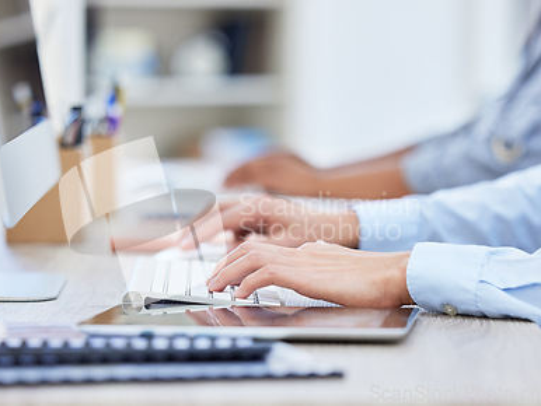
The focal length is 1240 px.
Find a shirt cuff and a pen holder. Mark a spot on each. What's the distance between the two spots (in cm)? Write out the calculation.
Shirt cuff: pixel (446, 276), depth ≈ 92.5 cm
Pen holder: pixel (48, 207), depth ≈ 124.1 cm
Difference across the image ≈ 34.0 cm
Depth difference = 124.1 - 92.5 = 31.6 cm
Straight-line distance = √(difference across the image² + depth difference²) = √(34.0² + 31.6²) = 46.4 cm
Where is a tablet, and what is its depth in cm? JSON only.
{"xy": [266, 322], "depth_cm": 86.7}
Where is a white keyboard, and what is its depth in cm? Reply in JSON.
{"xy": [187, 284], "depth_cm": 96.7}
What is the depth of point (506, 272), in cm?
93.1
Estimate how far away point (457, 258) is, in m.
0.941
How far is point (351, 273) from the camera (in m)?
0.931
